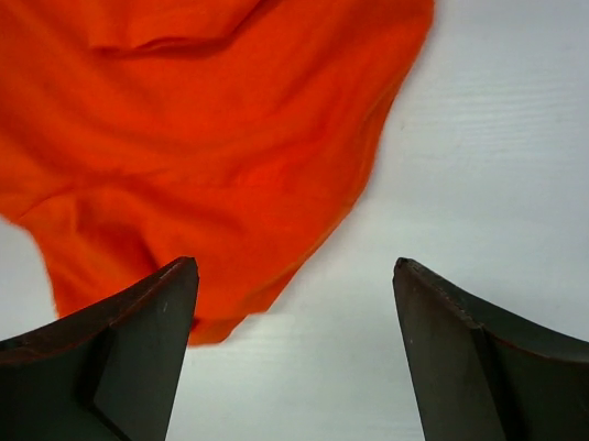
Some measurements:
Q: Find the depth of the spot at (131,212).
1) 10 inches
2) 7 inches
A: 1
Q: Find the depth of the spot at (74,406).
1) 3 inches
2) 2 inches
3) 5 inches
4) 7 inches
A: 1
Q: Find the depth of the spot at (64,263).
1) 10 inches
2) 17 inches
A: 1
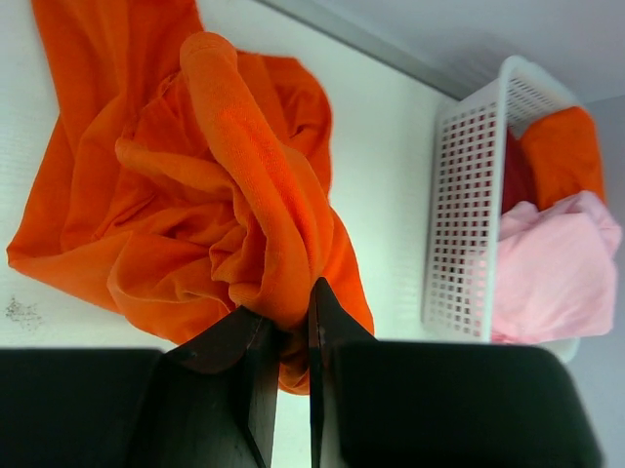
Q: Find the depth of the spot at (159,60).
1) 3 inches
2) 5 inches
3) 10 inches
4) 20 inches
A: 3
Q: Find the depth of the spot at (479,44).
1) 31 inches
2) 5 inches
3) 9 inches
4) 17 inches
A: 4
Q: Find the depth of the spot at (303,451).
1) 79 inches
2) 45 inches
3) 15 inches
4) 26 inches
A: 3
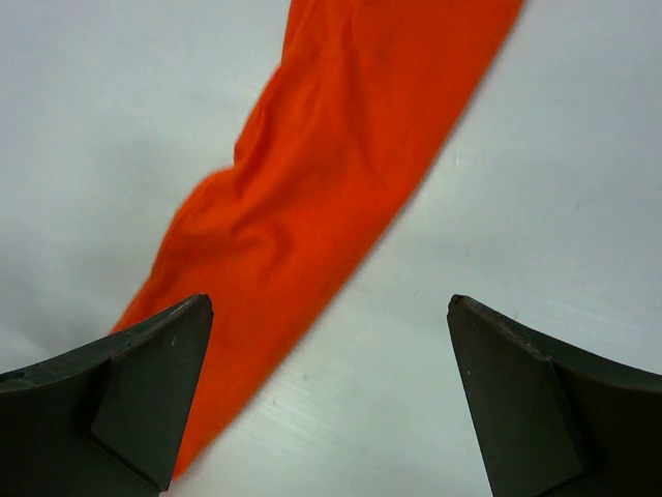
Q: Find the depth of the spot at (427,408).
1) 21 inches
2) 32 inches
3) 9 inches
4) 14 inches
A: 3
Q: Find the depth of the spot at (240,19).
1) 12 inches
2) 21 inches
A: 1
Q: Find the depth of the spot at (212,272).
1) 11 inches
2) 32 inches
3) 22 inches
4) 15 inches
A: 1
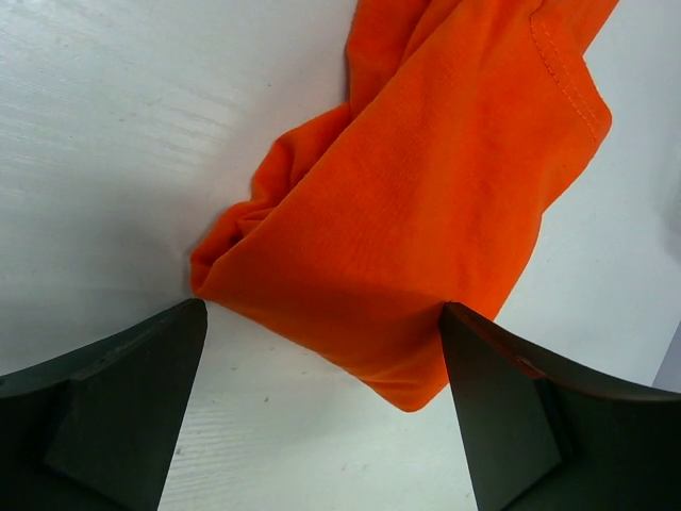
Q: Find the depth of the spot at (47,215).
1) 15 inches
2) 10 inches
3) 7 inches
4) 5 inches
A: 4
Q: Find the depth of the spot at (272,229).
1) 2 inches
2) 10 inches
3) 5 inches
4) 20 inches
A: 3
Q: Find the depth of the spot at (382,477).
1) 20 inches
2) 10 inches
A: 2
